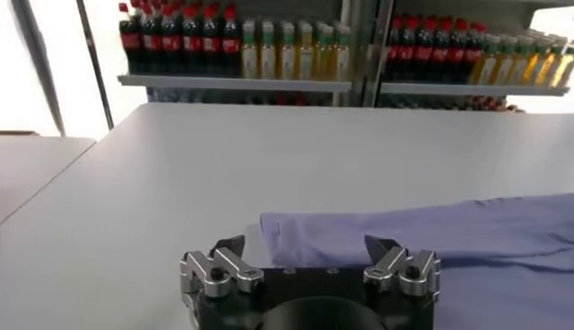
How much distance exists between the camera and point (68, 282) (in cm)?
24.9

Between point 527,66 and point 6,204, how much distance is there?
5.490ft

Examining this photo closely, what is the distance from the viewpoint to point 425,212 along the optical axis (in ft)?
1.158

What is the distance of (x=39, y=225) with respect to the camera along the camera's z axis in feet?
0.993

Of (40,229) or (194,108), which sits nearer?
(40,229)

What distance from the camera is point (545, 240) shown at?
319 millimetres

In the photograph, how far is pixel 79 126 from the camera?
5.966ft

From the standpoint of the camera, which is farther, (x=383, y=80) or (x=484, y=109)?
(x=484, y=109)

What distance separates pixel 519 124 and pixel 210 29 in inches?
38.66

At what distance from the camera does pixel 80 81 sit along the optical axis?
66.72 inches

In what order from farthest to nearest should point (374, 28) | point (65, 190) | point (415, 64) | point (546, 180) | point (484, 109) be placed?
point (484, 109) > point (415, 64) > point (374, 28) > point (546, 180) > point (65, 190)

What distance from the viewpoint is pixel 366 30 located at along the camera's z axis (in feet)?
3.419

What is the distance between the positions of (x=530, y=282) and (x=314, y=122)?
41.3 centimetres

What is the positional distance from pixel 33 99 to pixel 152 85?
1161 mm

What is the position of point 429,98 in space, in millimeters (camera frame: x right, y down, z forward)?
(700, -338, 1451)

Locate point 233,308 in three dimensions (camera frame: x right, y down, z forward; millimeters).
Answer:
(-27, 72, 148)

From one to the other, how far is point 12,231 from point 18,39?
6.191 feet

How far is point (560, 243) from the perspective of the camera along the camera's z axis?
1.042ft

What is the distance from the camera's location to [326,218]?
0.332 m

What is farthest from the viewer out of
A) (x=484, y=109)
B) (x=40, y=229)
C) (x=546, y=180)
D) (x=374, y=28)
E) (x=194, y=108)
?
(x=484, y=109)

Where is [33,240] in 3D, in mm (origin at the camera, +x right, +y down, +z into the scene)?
(-249, 73, 285)

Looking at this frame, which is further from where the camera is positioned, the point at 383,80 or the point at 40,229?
the point at 383,80

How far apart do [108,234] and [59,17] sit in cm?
181.8
